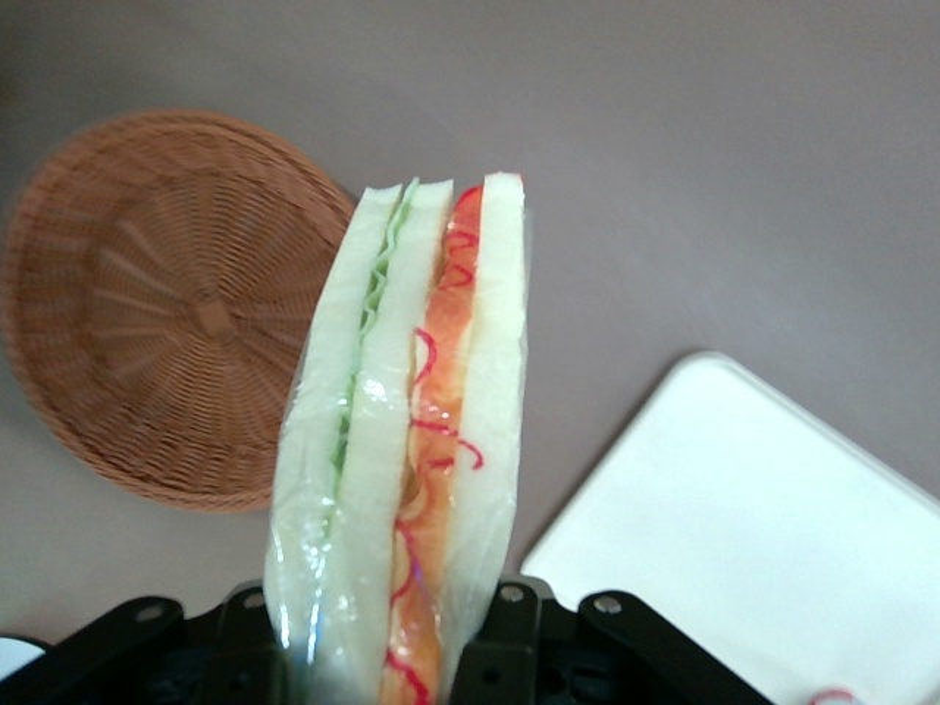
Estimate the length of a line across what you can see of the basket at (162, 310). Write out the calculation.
Actual span ≈ 28.3 cm
Opposite edges: (104, 475), (211, 113)
Span in pixels = sqrt((211 - 104)^2 + (475 - 113)^2) = 377 px
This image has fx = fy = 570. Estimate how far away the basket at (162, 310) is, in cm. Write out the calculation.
Depth = focal length * actual span / span in pixels = 570 * 28.3 / 377 = 42.8 cm
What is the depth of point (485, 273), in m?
0.152
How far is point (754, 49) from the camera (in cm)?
39.8
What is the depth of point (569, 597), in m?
0.493
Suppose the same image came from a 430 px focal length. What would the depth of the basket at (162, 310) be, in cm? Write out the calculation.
Depth = focal length * actual span / span in pixels = 430 * 28.3 / 377 = 32.3 cm
